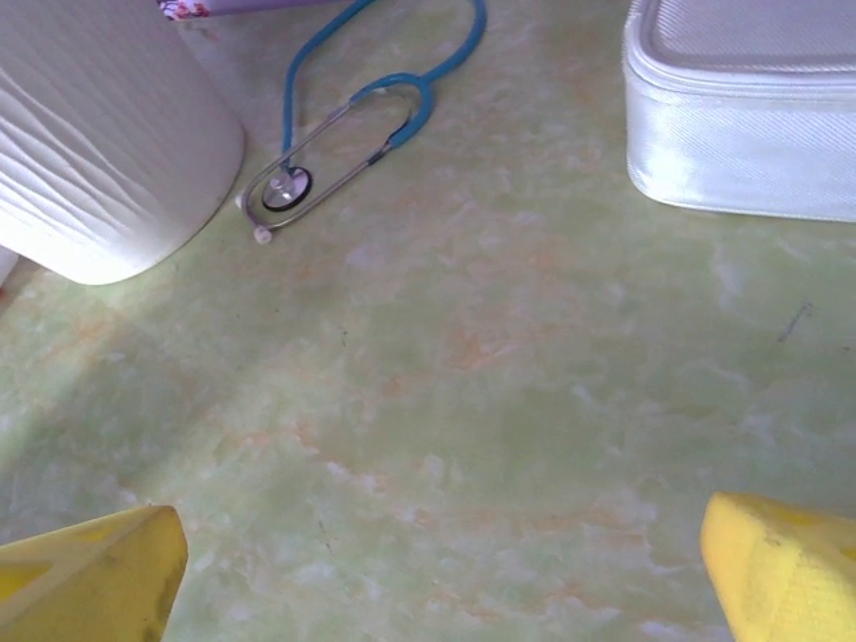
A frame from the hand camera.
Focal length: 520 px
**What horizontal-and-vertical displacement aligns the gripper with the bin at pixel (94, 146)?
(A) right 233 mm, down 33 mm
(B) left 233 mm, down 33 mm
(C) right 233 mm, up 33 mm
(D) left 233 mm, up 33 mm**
D

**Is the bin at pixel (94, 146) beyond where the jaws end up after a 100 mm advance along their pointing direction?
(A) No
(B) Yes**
B

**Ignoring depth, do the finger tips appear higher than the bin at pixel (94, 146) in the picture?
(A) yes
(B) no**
B

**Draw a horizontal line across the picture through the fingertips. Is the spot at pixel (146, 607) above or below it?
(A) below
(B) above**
A

